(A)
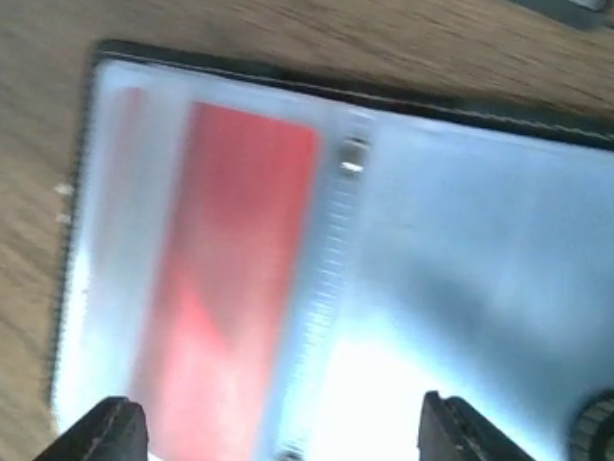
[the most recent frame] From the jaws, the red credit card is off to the left as seen in the photo.
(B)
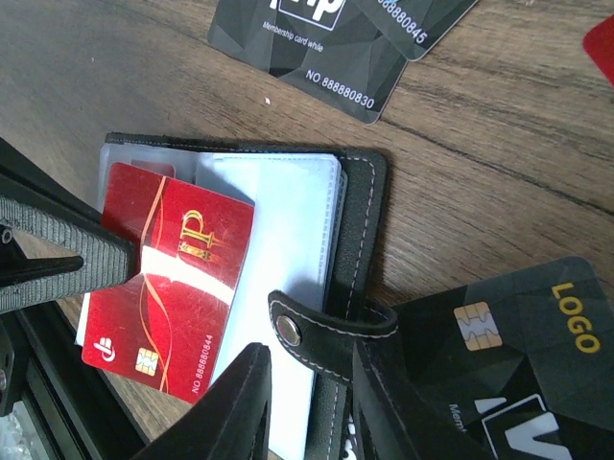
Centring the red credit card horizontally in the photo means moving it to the right.
